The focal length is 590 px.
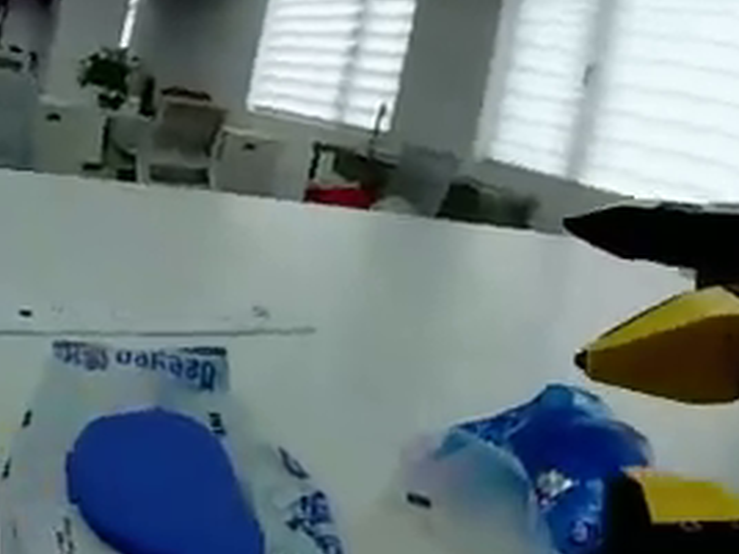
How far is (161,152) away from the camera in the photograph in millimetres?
2999

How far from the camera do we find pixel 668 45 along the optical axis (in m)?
2.113

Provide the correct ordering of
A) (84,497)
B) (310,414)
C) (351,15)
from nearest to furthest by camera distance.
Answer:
1. (84,497)
2. (310,414)
3. (351,15)

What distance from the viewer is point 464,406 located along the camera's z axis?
409 millimetres

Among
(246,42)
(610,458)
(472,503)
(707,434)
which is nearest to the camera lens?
(472,503)

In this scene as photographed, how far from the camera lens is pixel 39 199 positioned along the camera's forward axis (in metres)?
0.670

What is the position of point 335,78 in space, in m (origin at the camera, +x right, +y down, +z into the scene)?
(-0.227, -1.362, 3.860)

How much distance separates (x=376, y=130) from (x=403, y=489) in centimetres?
339.4

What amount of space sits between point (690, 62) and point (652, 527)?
2.520 metres

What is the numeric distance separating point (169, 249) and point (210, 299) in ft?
0.477

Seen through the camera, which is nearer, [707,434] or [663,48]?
[707,434]

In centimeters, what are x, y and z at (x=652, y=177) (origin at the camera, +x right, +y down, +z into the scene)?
(119.2, -38.3, 222.0)

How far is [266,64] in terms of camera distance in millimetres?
4550

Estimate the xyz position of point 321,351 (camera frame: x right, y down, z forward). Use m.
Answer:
(-0.037, 0.058, 0.452)

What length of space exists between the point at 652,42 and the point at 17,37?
17.671 feet

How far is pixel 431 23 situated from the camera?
316.1 centimetres

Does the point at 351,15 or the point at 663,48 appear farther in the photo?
the point at 351,15

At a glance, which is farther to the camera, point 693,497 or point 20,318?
point 20,318

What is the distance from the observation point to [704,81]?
200.5 centimetres

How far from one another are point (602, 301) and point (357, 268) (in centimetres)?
42.0

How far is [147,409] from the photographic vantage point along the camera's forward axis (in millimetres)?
271

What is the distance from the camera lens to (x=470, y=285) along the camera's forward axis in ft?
2.586

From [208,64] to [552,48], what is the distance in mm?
3625
